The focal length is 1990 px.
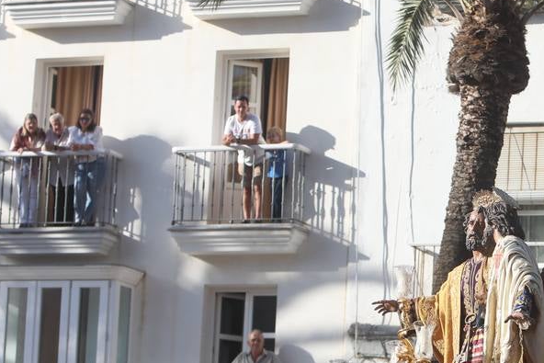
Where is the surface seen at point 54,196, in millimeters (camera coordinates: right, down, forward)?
(-2931, 197, 27145)

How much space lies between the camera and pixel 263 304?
26725 mm

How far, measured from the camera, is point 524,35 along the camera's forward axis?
847 inches

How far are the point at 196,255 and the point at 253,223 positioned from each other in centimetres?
101

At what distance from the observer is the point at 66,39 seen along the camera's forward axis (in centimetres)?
2779

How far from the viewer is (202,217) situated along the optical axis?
2635cm

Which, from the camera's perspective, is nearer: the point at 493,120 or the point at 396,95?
the point at 493,120

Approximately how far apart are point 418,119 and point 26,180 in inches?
216

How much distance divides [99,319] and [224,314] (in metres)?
1.70

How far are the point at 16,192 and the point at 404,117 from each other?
5507mm

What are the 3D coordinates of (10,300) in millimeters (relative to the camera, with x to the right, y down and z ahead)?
(-3505, 1592, 27050)

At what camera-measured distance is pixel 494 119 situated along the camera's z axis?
70.2 ft

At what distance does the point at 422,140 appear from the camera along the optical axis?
2567 cm

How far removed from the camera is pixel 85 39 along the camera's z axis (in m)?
27.7

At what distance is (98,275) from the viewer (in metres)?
26.4

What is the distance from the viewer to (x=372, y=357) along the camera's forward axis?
82.8 feet

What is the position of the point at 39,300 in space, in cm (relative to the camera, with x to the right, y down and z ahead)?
(-309, 158, 2688)

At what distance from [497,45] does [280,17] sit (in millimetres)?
5797

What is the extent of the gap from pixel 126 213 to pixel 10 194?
166cm
